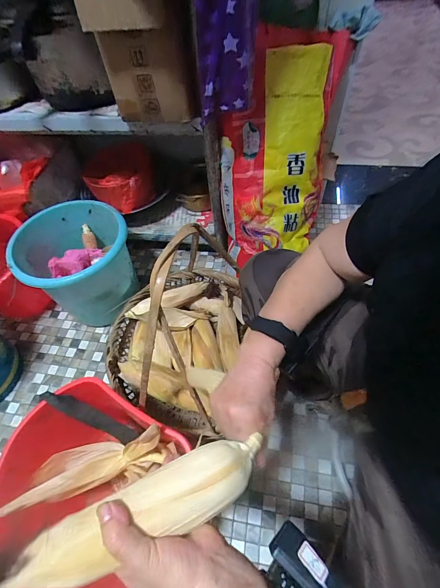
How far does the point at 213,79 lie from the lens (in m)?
0.571

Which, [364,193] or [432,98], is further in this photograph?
[432,98]

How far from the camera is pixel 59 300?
80.3 cm

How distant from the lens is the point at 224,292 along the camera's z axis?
881 millimetres

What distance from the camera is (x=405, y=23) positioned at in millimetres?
1440

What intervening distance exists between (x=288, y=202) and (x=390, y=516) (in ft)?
2.123

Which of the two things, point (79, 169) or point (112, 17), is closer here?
point (112, 17)

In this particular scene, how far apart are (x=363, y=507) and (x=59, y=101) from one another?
985 millimetres

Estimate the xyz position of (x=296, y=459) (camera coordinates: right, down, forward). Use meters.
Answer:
(0.179, 0.386, 0.679)

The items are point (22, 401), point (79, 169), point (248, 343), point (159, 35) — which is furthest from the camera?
point (79, 169)

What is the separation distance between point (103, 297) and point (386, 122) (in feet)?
4.761

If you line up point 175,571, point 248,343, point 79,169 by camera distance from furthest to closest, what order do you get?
point 79,169
point 248,343
point 175,571

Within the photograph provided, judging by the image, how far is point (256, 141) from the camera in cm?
68.5

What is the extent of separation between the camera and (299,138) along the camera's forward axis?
27.14 inches

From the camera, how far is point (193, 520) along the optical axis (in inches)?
10.32

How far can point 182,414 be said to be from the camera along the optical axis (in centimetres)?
72.6

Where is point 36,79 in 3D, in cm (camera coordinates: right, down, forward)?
(-42.9, -49.9, 67.8)

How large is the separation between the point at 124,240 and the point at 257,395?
583 millimetres

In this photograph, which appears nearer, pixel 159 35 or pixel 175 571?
pixel 175 571

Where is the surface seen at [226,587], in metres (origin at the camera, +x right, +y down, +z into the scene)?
(0.005, 0.229, 0.227)

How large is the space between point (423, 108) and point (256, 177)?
1.249m

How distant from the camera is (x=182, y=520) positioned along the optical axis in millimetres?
257

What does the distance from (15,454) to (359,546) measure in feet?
1.822
